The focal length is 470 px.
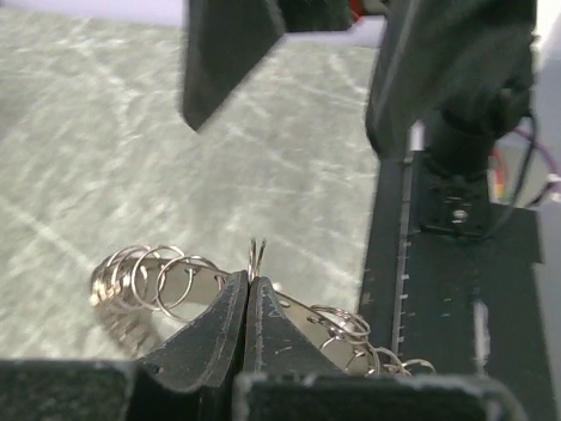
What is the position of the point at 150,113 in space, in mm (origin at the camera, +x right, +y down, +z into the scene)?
(-161, -120, 580)

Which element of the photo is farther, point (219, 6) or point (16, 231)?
point (16, 231)

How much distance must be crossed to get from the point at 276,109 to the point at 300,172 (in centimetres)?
11.5

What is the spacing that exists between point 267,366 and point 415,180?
44.1 cm

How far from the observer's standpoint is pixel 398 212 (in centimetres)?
47.3

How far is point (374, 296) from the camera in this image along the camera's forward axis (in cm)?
40.7

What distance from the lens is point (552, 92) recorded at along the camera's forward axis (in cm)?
60.2

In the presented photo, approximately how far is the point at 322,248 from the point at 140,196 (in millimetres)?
196

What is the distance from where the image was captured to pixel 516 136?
54.4cm

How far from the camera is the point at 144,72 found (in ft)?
2.11

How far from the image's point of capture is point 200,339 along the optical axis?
91mm

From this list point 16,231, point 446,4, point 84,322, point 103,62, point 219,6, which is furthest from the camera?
point 103,62

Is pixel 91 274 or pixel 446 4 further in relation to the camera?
pixel 91 274

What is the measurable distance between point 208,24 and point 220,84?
0.03 m

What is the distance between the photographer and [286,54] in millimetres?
669

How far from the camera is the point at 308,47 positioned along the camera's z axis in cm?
68.3

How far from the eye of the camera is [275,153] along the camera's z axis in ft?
1.74

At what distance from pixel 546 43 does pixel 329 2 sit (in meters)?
0.26

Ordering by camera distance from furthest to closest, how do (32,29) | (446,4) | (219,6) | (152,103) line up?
1. (32,29)
2. (152,103)
3. (219,6)
4. (446,4)

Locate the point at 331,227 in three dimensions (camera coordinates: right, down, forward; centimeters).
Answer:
(5.0, 1.7, 45.6)

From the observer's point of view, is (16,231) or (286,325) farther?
(16,231)

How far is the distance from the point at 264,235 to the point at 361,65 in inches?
12.82

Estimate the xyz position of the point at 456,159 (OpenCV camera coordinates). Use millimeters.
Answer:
(175, -50, 470)
